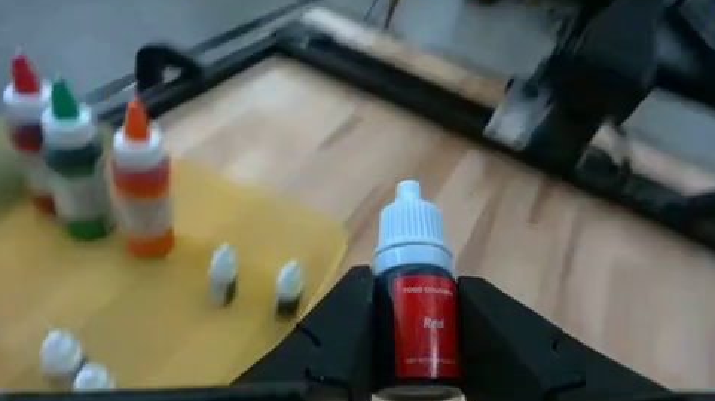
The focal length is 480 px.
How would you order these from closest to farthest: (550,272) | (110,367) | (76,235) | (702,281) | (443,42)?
(110,367), (76,235), (550,272), (702,281), (443,42)

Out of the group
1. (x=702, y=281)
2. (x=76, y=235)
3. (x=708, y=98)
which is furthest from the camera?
(x=708, y=98)

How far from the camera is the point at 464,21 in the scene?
311.4 centimetres

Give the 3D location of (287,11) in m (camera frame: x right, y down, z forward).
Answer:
(-0.403, -1.099, 2.820)

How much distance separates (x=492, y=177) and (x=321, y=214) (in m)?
0.202

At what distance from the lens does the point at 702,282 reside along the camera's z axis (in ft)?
1.486

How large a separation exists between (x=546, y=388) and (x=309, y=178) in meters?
0.401

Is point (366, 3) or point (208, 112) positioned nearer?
point (208, 112)

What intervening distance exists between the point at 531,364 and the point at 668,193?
0.542 metres

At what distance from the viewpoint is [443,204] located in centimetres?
46.6

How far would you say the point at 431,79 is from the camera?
62.1cm

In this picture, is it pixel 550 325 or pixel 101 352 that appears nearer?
pixel 550 325

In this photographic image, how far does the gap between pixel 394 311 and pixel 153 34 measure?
2.568 meters

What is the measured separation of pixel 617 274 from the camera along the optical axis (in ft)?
1.439

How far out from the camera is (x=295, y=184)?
0.445 metres

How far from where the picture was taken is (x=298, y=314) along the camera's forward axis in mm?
342

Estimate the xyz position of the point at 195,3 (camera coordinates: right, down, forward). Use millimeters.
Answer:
(-882, -1076, 2668)

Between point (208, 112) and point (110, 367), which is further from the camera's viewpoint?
point (208, 112)

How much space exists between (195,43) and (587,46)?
7.312ft

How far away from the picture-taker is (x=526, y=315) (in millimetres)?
80

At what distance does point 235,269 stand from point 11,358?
13.5cm

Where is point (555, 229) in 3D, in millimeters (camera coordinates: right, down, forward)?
(196, 29, 470)

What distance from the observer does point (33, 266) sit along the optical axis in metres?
0.331
